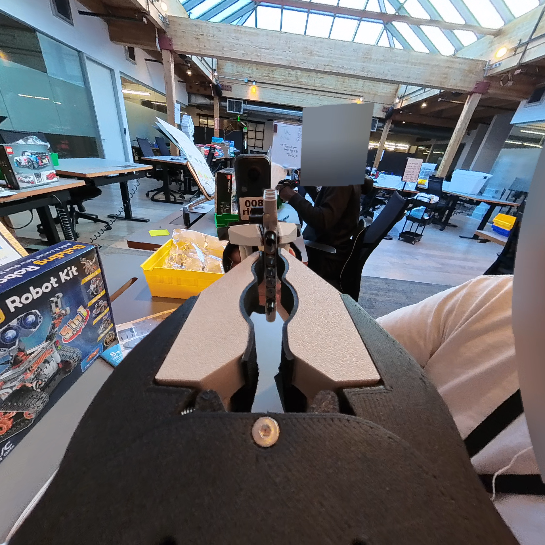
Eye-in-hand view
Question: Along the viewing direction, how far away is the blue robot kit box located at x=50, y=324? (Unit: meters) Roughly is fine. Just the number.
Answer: 0.34

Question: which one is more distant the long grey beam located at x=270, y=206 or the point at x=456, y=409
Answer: point at x=456, y=409

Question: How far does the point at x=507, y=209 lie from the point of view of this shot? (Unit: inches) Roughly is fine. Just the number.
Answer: 195

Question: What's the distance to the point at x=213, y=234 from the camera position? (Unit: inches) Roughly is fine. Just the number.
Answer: 43

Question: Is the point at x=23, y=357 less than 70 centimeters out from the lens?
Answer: yes

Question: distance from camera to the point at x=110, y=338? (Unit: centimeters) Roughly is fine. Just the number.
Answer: 48

